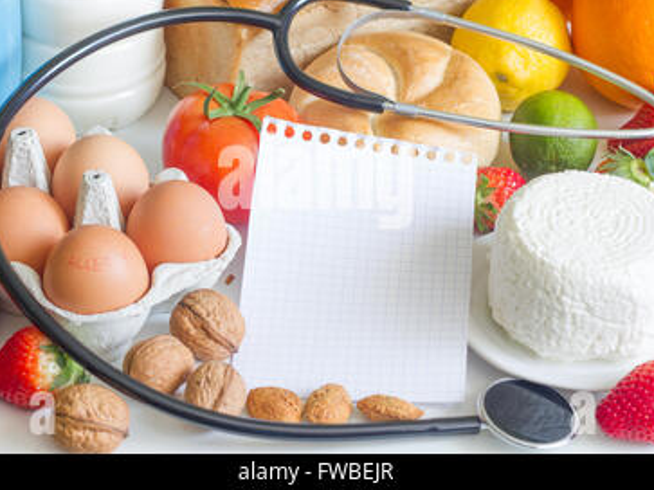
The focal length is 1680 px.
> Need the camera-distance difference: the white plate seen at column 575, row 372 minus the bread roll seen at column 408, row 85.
-139 mm
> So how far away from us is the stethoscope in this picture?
799 mm
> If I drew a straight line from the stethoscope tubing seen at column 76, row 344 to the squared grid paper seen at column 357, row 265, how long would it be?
171 mm
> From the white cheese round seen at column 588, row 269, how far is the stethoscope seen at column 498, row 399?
75 mm
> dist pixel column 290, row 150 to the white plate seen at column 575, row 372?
195 mm
